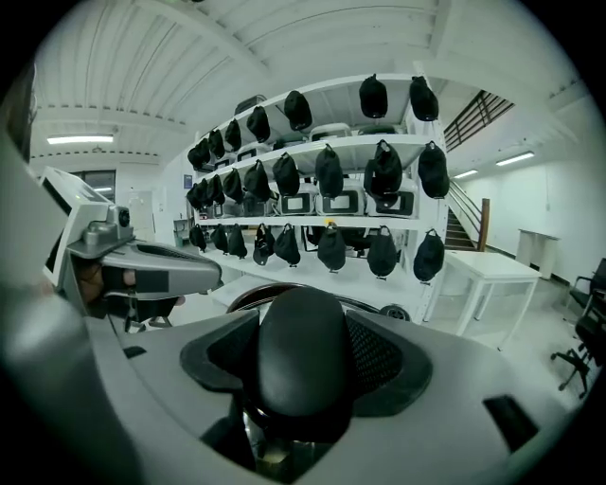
Query: Find the distance between the point at (x=204, y=136) and the camera. [centimetres]
Result: About 103.3 cm.
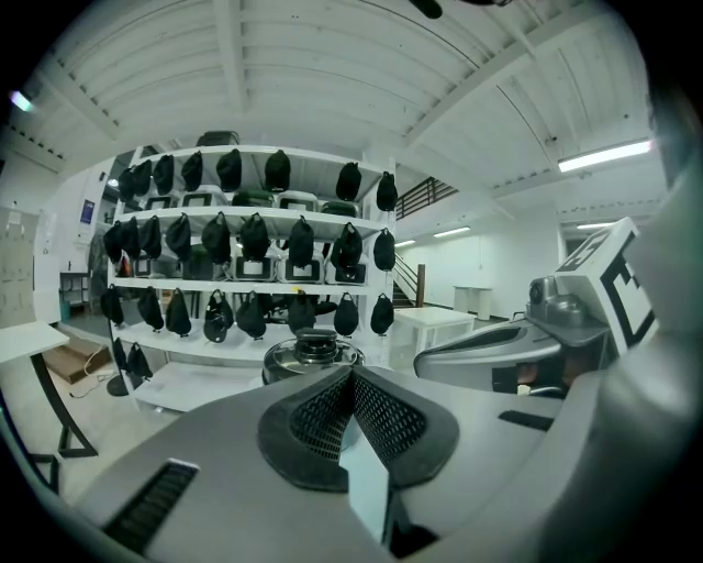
Query: Find the distance between the point at (x=241, y=375) and the camera. [centimetres]
Result: About 121.3 cm.
